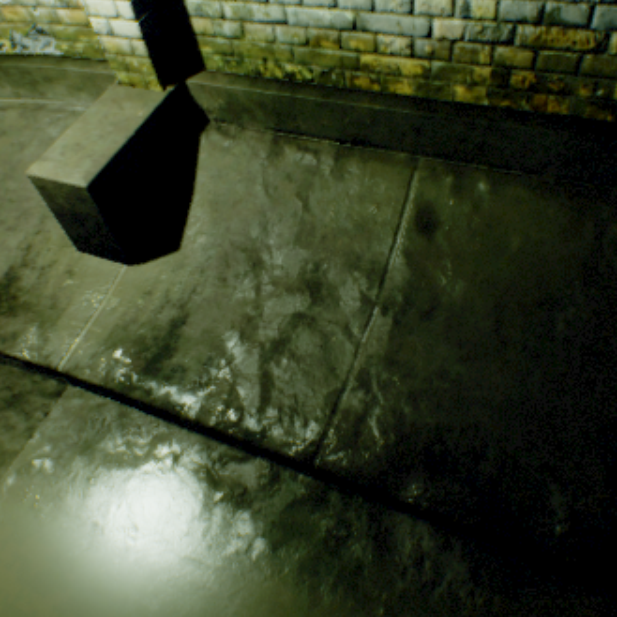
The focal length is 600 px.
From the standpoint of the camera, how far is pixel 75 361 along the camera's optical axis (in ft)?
8.87

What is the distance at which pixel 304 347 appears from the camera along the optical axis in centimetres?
254

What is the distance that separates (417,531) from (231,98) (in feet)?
6.77

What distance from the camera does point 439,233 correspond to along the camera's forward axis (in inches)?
100

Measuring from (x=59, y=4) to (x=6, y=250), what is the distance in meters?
1.28

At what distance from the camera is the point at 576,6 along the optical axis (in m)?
1.99

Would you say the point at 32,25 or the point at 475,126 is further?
the point at 32,25

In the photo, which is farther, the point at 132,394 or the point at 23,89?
the point at 23,89

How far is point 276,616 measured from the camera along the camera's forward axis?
6.94 feet

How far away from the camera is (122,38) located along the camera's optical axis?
8.71 feet

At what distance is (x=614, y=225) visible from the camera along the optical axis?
7.64ft

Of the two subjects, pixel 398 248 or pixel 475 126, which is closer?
pixel 475 126

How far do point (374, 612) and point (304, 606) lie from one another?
24 cm

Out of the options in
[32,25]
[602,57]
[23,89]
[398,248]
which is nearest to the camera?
[602,57]

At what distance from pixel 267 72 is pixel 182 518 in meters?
1.98

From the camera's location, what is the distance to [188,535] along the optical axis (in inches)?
91.1

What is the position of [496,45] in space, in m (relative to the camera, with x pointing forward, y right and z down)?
(2.22, 0.71, -1.00)

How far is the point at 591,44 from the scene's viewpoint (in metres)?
2.07

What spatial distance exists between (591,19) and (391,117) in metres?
0.83

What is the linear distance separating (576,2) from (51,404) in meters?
2.65

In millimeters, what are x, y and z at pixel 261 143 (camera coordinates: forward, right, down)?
(2867, -227, -808)

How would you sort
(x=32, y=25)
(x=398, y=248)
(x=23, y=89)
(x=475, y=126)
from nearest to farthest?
(x=475, y=126) < (x=398, y=248) < (x=32, y=25) < (x=23, y=89)

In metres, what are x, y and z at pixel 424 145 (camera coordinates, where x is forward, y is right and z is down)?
(2.59, 0.51, -0.72)
